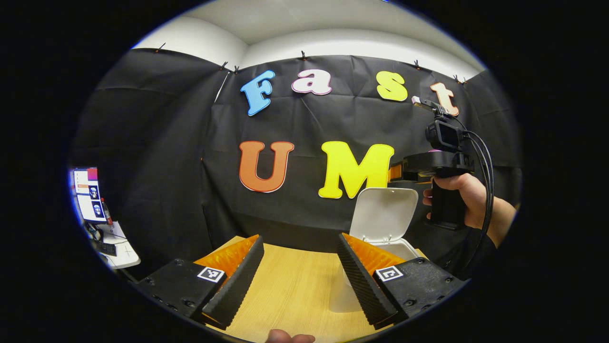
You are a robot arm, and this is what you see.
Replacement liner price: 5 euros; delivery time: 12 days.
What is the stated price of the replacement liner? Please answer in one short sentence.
The replacement liner is priced at 5 euros.
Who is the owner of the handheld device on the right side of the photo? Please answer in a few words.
The photo cannot show that.
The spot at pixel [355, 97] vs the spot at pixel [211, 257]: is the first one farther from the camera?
yes
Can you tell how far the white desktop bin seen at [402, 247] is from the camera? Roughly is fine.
30 centimetres
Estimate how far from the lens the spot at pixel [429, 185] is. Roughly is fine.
55 centimetres
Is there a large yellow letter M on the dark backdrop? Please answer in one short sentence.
Yes, a large yellow letter M is on the dark backdrop.
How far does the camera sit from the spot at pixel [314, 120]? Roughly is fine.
66 centimetres
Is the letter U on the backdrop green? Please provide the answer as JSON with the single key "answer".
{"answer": "no"}
